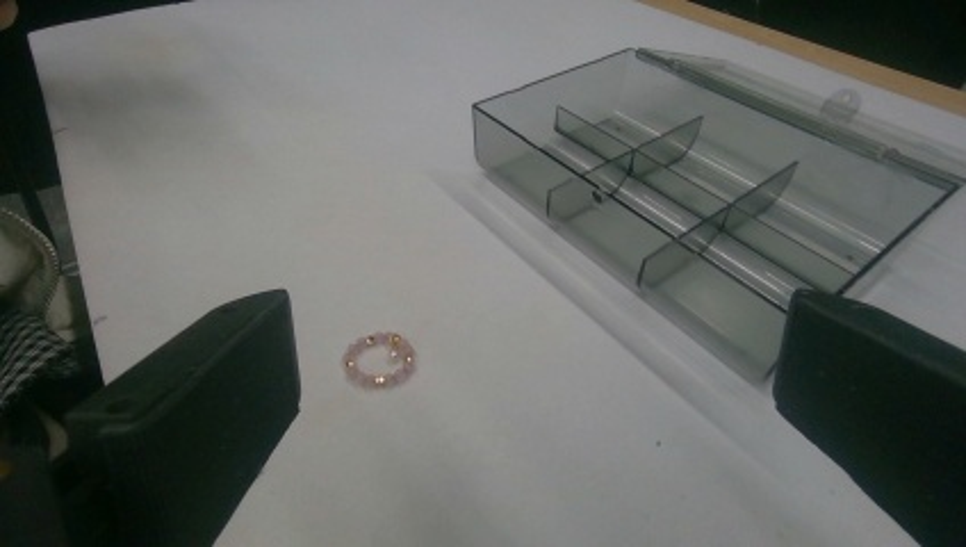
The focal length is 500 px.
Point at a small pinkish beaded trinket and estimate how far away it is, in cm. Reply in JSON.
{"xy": [390, 340], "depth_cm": 20.6}
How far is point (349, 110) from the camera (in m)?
0.343
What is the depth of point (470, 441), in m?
0.176
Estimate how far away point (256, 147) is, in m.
0.311
